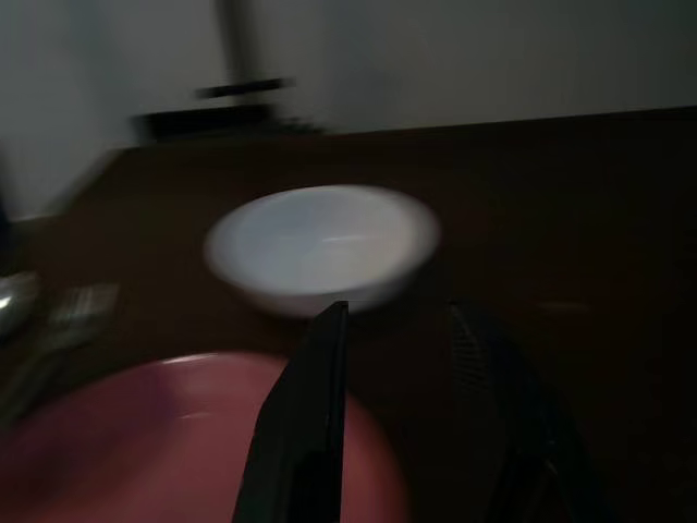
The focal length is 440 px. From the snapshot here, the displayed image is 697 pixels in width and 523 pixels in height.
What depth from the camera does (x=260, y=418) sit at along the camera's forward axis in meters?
0.07

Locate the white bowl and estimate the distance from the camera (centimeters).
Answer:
(321, 245), 39.9 centimeters

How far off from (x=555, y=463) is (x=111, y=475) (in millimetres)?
269

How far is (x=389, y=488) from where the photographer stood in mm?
224

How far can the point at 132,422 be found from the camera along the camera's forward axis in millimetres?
276

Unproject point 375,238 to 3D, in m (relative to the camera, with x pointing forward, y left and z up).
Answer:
(0.398, -0.023, 0.017)

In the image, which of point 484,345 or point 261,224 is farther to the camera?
point 261,224

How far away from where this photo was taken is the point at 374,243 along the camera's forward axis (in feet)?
1.30

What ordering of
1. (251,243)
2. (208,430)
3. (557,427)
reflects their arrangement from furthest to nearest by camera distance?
(251,243) > (208,430) > (557,427)

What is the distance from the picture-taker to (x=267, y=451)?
2.58 inches

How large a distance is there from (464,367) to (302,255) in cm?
30.7

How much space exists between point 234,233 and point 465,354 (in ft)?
1.03

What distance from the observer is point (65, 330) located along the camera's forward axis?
0.36m

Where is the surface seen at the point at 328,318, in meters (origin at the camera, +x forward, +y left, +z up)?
(0.096, 0.005, -0.013)

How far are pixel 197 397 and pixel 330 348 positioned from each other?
0.758ft

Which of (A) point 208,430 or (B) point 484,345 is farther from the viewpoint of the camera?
(A) point 208,430

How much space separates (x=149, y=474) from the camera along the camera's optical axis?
0.825 ft

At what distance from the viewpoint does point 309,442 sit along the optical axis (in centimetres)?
6.5
